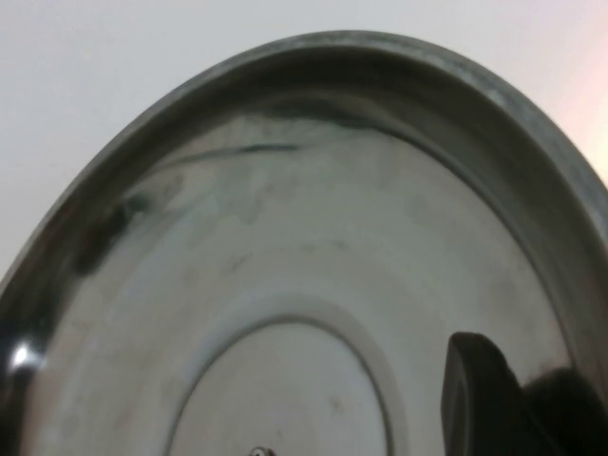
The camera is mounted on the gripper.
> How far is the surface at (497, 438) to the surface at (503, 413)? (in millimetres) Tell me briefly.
About 7 mm, straight-line.
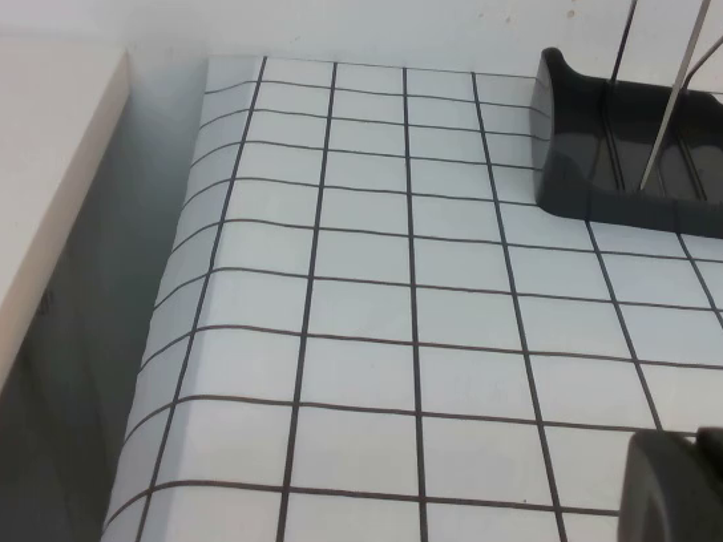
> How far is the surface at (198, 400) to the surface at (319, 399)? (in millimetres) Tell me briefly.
About 48 mm, straight-line.
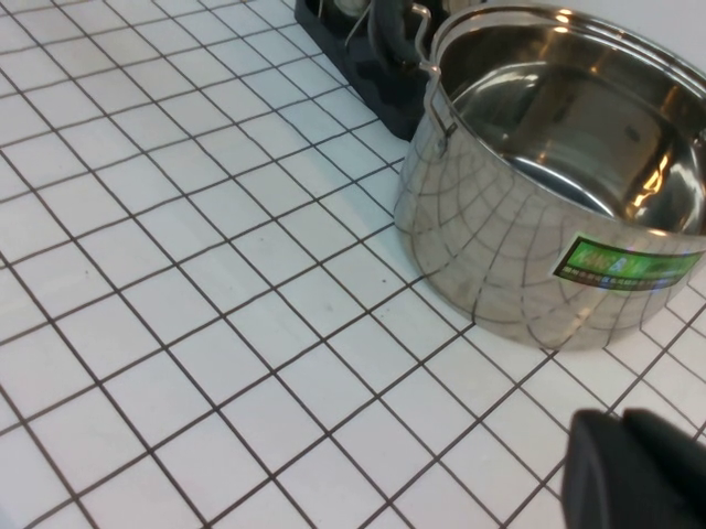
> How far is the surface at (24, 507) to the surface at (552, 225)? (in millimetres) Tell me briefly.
About 294 mm, straight-line.
